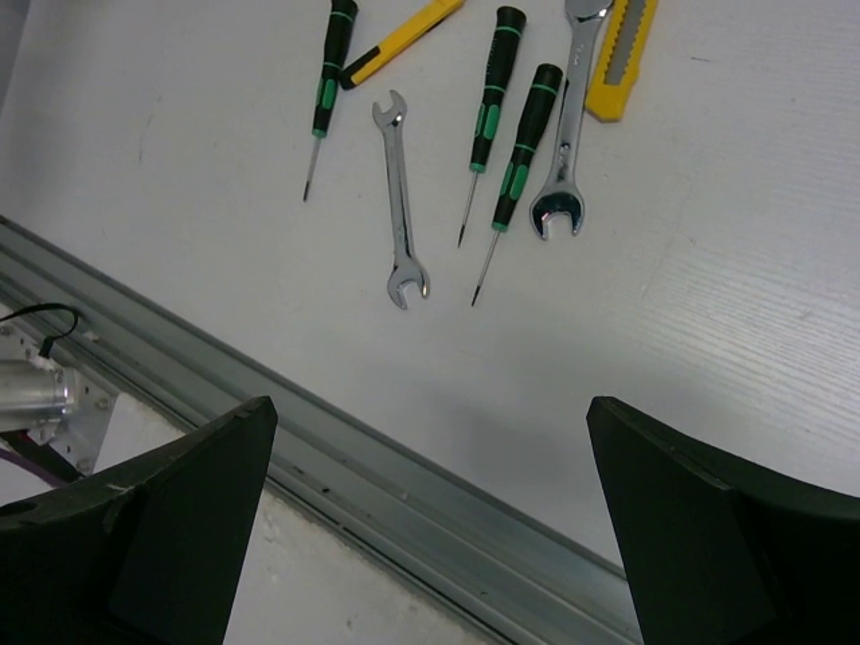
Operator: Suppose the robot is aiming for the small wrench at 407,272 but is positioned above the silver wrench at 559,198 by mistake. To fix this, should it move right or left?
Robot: left
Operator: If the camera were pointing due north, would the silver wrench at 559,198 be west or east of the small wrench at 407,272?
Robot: east
